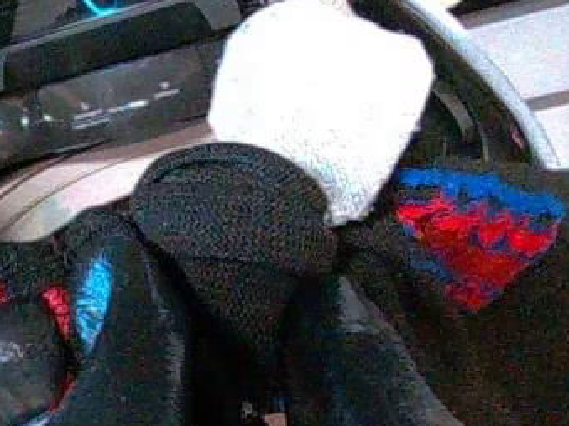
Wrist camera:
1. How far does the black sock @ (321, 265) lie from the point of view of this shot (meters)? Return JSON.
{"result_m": 0.091}
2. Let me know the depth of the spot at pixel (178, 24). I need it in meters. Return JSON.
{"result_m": 0.640}
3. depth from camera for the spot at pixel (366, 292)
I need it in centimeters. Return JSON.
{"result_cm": 10.5}
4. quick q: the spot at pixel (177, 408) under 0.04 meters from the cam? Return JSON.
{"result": false}
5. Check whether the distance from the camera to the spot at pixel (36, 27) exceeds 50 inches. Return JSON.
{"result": false}
